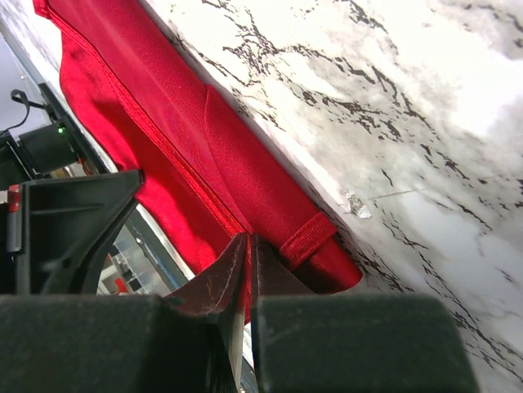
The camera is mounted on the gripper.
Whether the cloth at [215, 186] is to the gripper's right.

no

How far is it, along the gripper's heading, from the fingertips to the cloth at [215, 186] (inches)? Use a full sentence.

In the pointing direction, the distance still to close between the jaws and the cloth at [215, 186] is 0.9 in.

